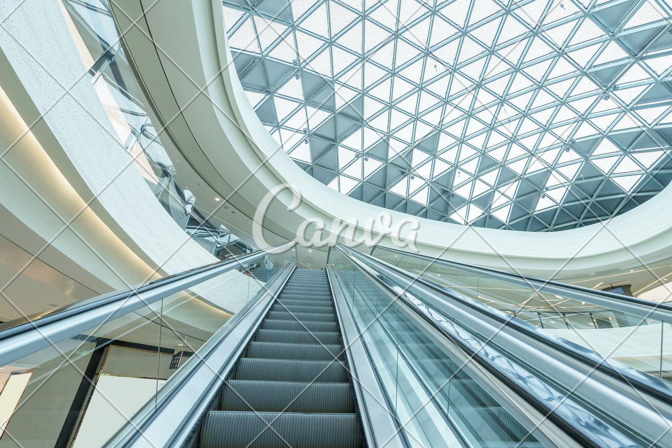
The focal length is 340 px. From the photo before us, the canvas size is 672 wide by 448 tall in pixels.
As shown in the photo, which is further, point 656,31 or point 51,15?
point 656,31

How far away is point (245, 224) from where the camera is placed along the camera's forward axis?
1838 cm

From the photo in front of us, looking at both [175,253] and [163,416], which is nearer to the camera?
[163,416]

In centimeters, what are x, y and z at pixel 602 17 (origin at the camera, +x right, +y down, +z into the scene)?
(1199, -930, 1523)

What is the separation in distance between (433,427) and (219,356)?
2.20 metres

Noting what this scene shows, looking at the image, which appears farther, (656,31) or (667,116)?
(667,116)

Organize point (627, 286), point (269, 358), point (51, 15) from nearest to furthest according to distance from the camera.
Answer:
point (269, 358), point (51, 15), point (627, 286)

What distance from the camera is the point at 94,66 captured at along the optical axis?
641 cm

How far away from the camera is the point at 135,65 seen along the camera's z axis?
8.02 meters

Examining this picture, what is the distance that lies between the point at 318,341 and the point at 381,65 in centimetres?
1680

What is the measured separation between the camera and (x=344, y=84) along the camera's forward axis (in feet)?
60.3

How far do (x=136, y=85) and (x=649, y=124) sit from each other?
2597cm

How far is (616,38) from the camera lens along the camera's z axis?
15.8m

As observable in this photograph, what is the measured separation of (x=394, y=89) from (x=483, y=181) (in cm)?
1105

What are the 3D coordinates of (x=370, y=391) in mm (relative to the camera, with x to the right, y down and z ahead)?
(269, 1318, 2666)

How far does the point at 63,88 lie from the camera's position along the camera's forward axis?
5348 mm

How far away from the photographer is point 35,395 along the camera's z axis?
5.00 feet

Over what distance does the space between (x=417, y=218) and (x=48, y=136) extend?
2130cm

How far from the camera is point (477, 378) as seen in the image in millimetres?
1310

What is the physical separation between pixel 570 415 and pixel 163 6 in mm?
8338

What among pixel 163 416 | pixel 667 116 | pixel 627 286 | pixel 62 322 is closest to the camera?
pixel 62 322

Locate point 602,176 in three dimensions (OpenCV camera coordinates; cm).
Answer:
(1899, -335, 2411)

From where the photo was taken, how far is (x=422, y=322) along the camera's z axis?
2018mm
